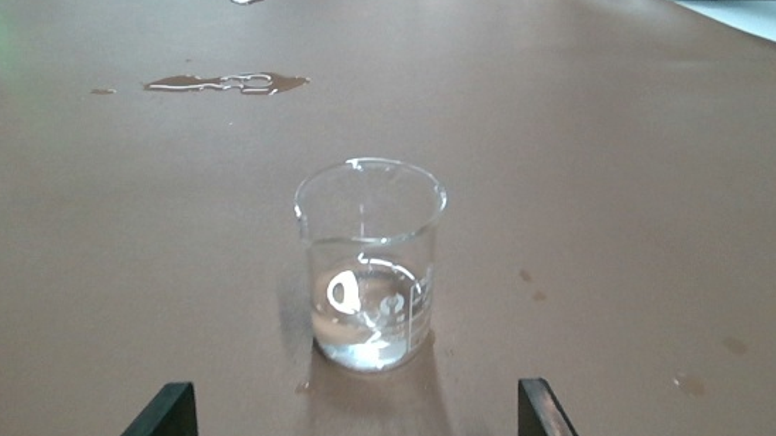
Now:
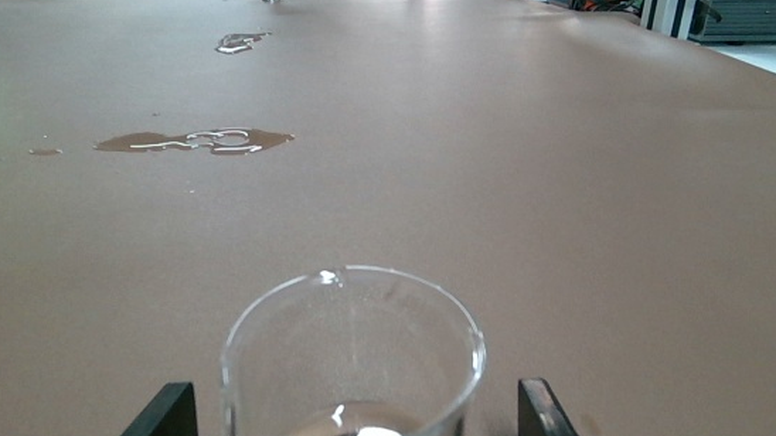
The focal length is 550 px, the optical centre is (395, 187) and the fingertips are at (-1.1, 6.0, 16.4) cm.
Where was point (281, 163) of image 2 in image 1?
[300, 102]
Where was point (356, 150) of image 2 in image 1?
[362, 92]
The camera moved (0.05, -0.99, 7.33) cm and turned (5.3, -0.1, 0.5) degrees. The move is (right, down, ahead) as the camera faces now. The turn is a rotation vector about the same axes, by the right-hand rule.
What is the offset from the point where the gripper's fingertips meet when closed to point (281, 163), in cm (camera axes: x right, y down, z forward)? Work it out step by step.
Match in image 1: (300, 102)
Lens distortion: small, but the point shifts too little to triangulate reliably
Depth by eye ≈ 32.9 cm
Right of the camera = (x - centre x) · depth / focal length = (281 - 395) · 32.9 / 550 = -6.8 cm
Down from the camera = (y - centre y) · depth / focal length = (163 - 187) · 32.9 / 550 = -1.4 cm
From the fingertips = (right, down, depth) - fingertips = (-6.8, -1.4, 32.9) - (-1.1, 6.0, 16.4) = (-5.7, -7.4, 16.5) cm
Between the fingers? no
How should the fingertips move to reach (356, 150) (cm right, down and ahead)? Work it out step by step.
Match in image 1: (362, 92)
Lens distortion: small
Corrected for the turn = (362, 92) rotated by (-5.3, 0.1, -0.5) degrees = (363, 144)
Parallax in x = 363 - 356 = 7 px, too small to triangulate
Depth by eye ≈ 34.8 cm
Right of the camera = (x - centre x) · depth / focal length = (356 - 395) · 34.8 / 550 = -2.5 cm
Down from the camera = (y - centre y) · depth / focal length = (150 - 187) · 34.8 / 550 = -2.3 cm
From the fingertips = (right, down, depth) - fingertips = (-2.5, -2.3, 34.8) - (-1.1, 6.0, 16.4) = (-1.4, -8.3, 18.4) cm
Between the fingers? no
